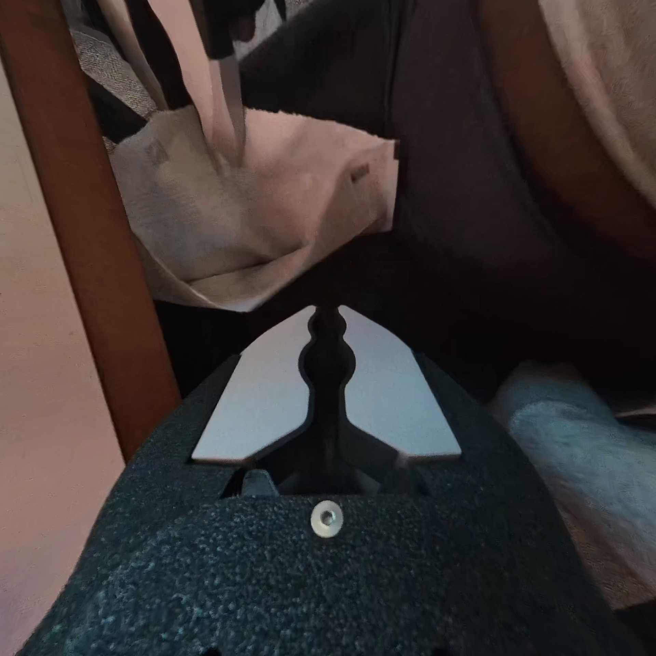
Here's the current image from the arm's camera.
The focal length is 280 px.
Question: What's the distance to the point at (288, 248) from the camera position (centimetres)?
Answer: 15.4

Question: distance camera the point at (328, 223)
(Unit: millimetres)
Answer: 152

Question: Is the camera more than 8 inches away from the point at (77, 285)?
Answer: No

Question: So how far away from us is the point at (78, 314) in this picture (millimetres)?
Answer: 101

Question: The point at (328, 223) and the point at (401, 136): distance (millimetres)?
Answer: 71

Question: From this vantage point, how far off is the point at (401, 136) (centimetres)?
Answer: 16.2

